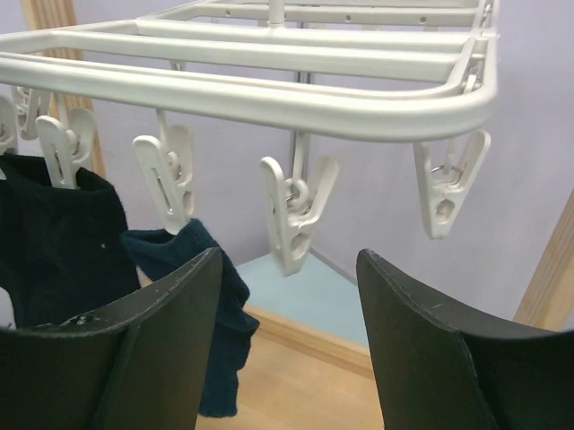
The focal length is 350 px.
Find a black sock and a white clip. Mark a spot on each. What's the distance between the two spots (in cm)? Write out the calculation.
Black sock: pixel (66, 266), depth ~ 21.1 cm
White clip: pixel (66, 145), depth ~ 20.1 cm
Difference across the image ~ 7.2 cm
Depth difference = 21.1 - 20.1 = 1.0 cm
Total distance = sqrt(difference across the image**2 + depth difference**2) = sqrt(7.2**2 + 1.0**2) = 7.3 cm
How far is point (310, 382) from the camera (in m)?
0.525
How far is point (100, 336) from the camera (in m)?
0.059
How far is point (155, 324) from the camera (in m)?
0.081
